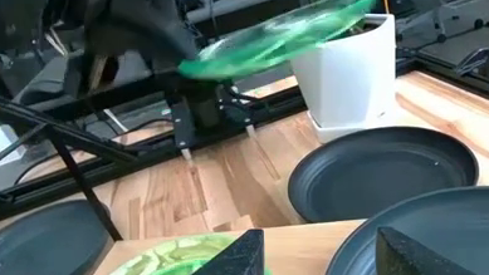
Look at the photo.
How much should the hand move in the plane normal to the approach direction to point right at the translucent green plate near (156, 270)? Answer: Left: 12.0 cm, down: 14.4 cm.
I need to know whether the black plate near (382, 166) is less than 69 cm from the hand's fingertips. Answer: Yes.
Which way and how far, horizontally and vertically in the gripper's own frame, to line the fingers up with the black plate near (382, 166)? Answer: Right: 10.7 cm, down: 10.5 cm.
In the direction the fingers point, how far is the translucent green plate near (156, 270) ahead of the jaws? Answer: 20.0 cm.
